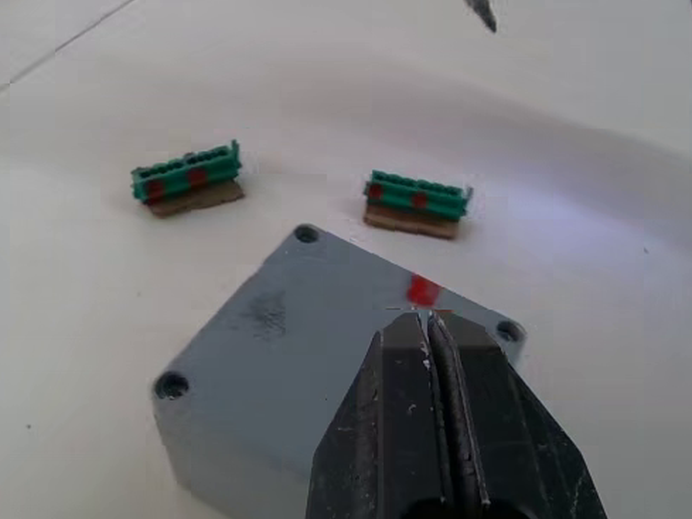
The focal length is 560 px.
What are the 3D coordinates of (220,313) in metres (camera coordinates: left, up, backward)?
(0.033, -0.014, -0.147)

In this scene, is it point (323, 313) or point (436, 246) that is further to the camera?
point (436, 246)

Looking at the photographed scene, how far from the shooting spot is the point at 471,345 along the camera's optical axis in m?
0.076

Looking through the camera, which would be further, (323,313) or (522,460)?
(323,313)

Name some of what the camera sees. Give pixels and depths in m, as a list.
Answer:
- lid (295, 350): 0.143 m

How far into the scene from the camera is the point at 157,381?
13.2cm

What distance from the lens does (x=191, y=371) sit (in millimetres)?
135

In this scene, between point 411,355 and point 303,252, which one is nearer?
point 411,355

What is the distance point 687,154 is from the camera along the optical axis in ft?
1.110

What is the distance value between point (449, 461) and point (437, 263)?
191 mm

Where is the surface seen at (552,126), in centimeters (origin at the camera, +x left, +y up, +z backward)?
(-12.6, 8.1, -33.6)

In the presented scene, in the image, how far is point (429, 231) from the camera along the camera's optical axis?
256 millimetres

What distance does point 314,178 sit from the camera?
273 millimetres

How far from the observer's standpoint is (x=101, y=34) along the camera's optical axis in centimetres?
33.4

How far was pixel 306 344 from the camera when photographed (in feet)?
0.474

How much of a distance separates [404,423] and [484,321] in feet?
0.295
